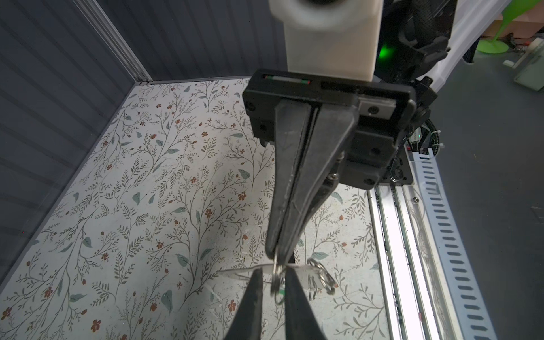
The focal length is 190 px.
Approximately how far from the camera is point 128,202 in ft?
1.424

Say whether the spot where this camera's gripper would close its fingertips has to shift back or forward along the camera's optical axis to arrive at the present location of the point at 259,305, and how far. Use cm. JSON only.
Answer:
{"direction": "back", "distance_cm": 2.2}

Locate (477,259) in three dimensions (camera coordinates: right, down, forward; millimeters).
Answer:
(318, 129, 295)

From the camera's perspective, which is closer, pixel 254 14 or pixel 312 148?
pixel 312 148

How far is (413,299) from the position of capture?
0.284 m

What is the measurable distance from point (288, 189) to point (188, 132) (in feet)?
1.610

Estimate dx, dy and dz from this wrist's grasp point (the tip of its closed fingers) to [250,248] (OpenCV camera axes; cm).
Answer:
(-3.8, 8.3, 25.6)

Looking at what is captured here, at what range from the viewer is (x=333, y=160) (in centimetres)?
10.0

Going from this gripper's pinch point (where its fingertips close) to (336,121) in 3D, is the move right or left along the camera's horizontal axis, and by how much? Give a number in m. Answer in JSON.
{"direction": "right", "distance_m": 0.035}

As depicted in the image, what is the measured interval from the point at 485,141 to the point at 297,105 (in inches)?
19.63

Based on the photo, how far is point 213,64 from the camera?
0.654 meters

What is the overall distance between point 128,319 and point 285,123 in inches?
16.47

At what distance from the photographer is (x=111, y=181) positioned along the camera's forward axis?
470mm

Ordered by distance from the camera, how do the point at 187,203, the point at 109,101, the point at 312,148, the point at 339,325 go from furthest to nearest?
the point at 109,101
the point at 187,203
the point at 339,325
the point at 312,148

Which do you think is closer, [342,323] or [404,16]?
[404,16]

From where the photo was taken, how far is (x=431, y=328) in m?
0.265

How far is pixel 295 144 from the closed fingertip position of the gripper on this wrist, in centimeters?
6.5

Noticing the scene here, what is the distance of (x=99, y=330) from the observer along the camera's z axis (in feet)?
1.045

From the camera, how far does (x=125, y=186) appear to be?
45.7 cm

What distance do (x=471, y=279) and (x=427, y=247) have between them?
6.2 centimetres

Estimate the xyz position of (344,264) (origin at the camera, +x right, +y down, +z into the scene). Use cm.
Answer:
(11.9, 14.6, 31.7)

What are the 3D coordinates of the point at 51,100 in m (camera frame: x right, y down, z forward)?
(-0.550, -0.163, 0.476)

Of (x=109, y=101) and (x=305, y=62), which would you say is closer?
(x=305, y=62)

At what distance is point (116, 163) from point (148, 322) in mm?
372

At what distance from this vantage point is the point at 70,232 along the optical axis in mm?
415

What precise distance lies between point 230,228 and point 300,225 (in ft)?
0.991

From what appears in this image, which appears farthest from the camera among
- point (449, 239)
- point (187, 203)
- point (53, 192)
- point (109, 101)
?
point (109, 101)
